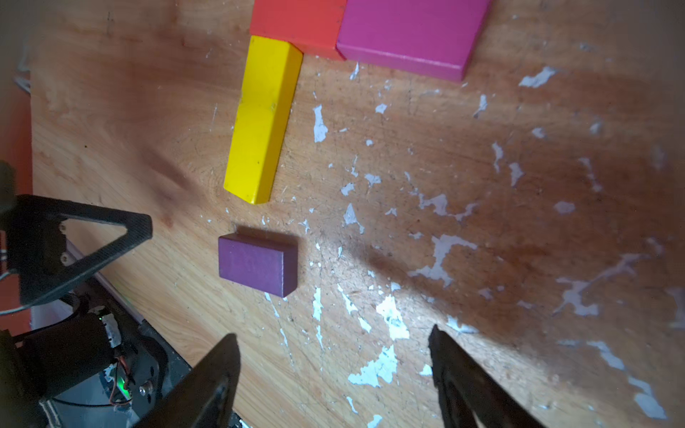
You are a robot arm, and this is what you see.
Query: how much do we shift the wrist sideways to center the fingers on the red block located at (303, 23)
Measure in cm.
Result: 1.8 cm left.
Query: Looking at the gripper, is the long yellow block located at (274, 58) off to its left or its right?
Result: Left.
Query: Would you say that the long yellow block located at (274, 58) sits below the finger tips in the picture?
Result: Nope.
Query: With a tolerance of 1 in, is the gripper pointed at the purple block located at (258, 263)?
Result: Nope.
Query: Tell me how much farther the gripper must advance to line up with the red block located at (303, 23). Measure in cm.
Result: 9.2 cm.
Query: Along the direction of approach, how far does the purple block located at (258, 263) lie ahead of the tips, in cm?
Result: 6.3 cm.
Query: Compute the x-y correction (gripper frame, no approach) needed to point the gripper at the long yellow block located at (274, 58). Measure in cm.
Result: 3.7 cm left, 9.9 cm up.
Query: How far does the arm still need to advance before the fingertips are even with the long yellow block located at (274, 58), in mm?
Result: 99 mm.
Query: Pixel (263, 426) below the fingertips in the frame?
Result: Yep.
